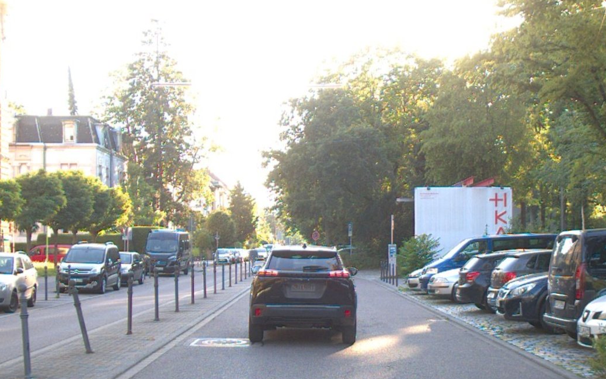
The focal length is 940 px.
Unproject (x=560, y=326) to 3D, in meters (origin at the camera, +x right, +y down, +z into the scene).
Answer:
(4.13, 2.09, 14.85)

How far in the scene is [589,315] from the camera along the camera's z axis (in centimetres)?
1272

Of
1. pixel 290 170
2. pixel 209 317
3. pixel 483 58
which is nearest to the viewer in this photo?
pixel 209 317

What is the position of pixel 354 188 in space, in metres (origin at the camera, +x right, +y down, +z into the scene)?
(3.80, -0.07, 68.73)

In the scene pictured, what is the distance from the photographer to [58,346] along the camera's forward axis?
49.7 feet

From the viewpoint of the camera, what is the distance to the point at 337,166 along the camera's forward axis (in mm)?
66524

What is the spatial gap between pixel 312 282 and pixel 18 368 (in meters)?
4.48

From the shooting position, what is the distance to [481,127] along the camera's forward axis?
48575 mm

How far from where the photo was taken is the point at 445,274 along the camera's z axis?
90.6 feet

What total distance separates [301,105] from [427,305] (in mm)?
45303

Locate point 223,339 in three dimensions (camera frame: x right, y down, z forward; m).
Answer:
(-1.32, 2.39, 15.67)

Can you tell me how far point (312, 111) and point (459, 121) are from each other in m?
24.3

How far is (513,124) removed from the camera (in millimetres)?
49369

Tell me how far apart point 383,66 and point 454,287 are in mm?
52632

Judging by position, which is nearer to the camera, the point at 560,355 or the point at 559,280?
the point at 560,355

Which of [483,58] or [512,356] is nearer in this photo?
[512,356]

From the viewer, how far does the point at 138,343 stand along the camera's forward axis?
14998mm

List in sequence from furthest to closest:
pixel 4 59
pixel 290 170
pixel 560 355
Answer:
pixel 290 170
pixel 4 59
pixel 560 355

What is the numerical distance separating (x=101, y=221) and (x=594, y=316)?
172ft

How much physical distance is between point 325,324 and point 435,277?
46.8ft

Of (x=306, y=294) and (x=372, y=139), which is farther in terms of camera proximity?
(x=372, y=139)

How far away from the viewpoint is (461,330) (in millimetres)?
18146

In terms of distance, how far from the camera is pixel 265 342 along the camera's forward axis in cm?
1511
